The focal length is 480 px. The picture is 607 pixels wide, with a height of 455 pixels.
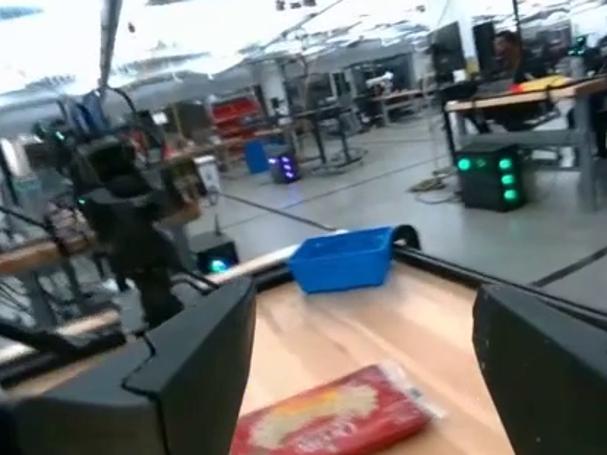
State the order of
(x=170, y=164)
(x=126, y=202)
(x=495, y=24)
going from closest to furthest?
(x=126, y=202) < (x=170, y=164) < (x=495, y=24)

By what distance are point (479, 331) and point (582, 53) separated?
374.4 cm

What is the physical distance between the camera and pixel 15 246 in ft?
6.609

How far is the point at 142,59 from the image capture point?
503.2 cm

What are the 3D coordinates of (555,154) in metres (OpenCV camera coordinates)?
(2.042, -0.593, 3.734)

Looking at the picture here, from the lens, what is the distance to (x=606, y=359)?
2.57 inches

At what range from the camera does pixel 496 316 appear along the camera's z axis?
0.090 metres

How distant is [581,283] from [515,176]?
1.414 m

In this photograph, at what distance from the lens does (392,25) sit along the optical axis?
5.338 m

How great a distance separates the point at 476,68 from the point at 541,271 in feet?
6.378

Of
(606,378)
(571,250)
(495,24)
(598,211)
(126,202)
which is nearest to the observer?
(606,378)

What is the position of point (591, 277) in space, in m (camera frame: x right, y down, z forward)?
(1.409, 0.243, 2.252)

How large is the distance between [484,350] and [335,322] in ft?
1.734

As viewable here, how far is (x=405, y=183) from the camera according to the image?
5053 mm

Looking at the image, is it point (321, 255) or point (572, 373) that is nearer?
point (572, 373)

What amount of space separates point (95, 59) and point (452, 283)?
4855mm

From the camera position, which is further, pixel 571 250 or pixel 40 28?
pixel 40 28

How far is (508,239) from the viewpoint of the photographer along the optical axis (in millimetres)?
2977

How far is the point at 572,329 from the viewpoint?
0.248ft

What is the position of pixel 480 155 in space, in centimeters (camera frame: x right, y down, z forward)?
(134.3, -54.4, 352.2)

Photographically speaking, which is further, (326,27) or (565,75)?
(326,27)

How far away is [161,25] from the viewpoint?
4.968 meters

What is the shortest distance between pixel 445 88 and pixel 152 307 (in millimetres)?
3565
